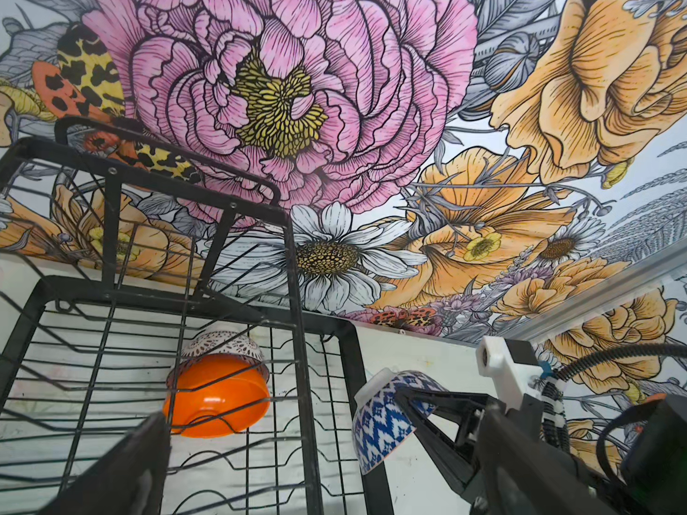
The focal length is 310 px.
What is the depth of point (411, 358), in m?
0.636
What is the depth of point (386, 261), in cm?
50.9
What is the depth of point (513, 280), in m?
0.595
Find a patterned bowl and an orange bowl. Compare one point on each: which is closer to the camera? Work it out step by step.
Patterned bowl: at (381, 425), depth ≈ 29.4 cm
Orange bowl: at (229, 394), depth ≈ 35.1 cm
Compare the depths: 29.4 < 35.1
Closer: patterned bowl
